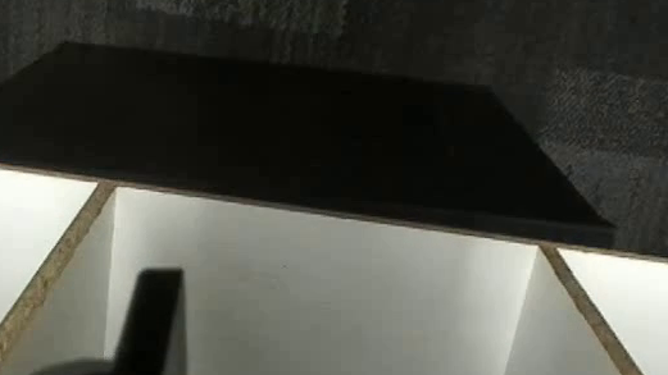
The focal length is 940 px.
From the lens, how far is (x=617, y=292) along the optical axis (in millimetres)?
682

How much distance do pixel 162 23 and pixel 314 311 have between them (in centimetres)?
56.3

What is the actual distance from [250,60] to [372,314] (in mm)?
535

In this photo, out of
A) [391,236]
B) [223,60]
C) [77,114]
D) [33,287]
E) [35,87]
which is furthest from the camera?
[223,60]

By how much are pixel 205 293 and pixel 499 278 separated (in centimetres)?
21.2

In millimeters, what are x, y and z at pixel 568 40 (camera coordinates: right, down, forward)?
(275, -172, 1154)

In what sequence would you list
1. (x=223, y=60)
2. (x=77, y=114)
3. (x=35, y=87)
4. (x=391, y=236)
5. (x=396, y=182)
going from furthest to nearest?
(x=223, y=60)
(x=35, y=87)
(x=77, y=114)
(x=396, y=182)
(x=391, y=236)

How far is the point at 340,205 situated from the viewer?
0.680 meters

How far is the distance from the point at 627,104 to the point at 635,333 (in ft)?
1.806

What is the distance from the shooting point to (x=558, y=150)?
1199mm

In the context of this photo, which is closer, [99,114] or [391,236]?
[391,236]

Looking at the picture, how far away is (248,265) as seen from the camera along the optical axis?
0.675 meters

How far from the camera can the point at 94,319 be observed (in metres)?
0.613

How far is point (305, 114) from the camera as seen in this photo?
92.5 centimetres

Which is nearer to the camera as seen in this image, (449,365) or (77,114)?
(449,365)

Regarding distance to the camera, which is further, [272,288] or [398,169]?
[398,169]

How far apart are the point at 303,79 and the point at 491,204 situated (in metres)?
0.420

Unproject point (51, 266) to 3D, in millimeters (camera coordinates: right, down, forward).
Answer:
(-153, 43, 497)

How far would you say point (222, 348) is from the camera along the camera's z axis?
0.695 m

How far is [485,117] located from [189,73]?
0.323 meters

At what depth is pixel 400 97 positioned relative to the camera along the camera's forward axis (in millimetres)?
1054

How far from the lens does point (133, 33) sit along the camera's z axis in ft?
3.722

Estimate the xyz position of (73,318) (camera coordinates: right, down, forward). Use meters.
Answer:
(-0.153, 0.077, 0.539)
